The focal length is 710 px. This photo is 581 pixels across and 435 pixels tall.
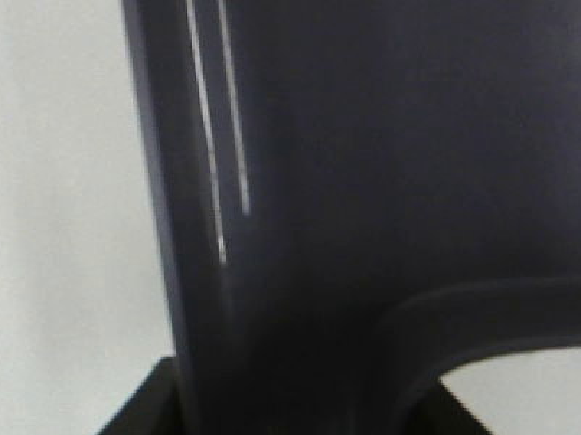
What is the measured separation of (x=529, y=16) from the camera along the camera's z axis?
0.146 meters

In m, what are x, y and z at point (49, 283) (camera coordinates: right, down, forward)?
(-0.061, 0.017, 0.181)

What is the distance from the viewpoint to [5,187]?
7.01 inches

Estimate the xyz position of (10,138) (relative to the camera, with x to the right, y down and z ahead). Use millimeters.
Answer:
(-69, -19, 176)

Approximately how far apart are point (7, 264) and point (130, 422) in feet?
0.336

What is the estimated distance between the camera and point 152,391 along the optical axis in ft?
0.335

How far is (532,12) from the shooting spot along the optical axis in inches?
5.75

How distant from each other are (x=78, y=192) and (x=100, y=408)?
0.057 metres

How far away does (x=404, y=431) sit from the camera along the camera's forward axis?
102 millimetres

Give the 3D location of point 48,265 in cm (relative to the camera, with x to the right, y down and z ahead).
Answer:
(-6.1, 1.2, 18.1)

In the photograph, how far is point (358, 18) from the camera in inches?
5.75

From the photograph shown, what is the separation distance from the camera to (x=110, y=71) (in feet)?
0.570

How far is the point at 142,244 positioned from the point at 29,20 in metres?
0.060

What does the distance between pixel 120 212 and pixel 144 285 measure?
0.065 ft

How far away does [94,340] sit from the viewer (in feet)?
0.602

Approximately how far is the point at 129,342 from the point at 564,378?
0.112 meters

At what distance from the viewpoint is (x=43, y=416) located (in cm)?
18.6

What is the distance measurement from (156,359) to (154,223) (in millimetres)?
36
